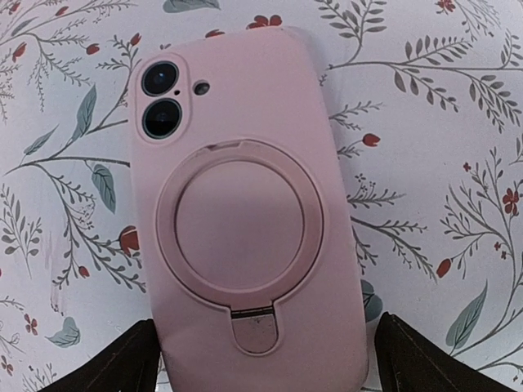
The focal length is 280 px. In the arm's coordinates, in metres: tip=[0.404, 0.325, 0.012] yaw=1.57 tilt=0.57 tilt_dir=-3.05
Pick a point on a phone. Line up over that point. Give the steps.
Phone: pixel (246, 234)
Where the gripper would land: (266, 337)
Gap right in the picture ≈ -0.004 m
Gap up in the picture ≈ 0.039 m
Picture right, in the arm's axes = (cos(yaw), sin(yaw)) = (cos(1.57), sin(1.57)) = (0.001, 1.000)
Picture up, in the arm's axes = (-sin(yaw), cos(yaw)) = (-1.000, 0.001)
Move = gap right × picture right + gap up × picture up = -0.004 × (0.001, 1.000) + 0.039 × (-1.000, 0.001) = (-0.039, -0.004) m
Goal = tip + move = (0.404, 0.325) + (-0.039, -0.004) = (0.365, 0.321) m
Length of the move = √((-0.039)² + (-0.004)²) = 0.039 m
Lined up before the move (within 0.02 m)? 0.039 ≥ 0.02, so no
